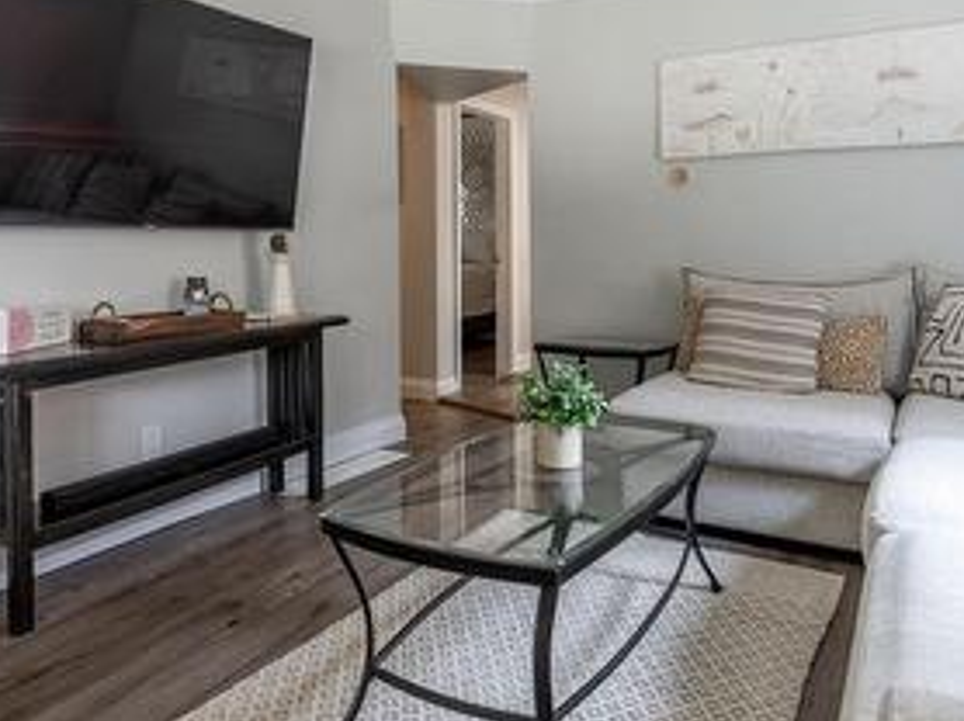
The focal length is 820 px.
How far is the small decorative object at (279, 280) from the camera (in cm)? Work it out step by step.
Edge pixels: (280, 232), (280, 317)
Physical span ≈ 34.2 cm
Apparent span = 317 − 232 = 85 px
Distance = focal length × physical span / apparent span = 820 × 34.2 / 85 = 329.9 cm
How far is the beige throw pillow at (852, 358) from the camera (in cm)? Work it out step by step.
Edge pixels: (853, 313), (854, 393)
Physical span ≈ 29.6 cm
Apparent span = √((854 − 853)² + (393 − 313)²) = 80 px
Distance = focal length × physical span / apparent span = 820 × 29.6 / 80 = 303.4 cm
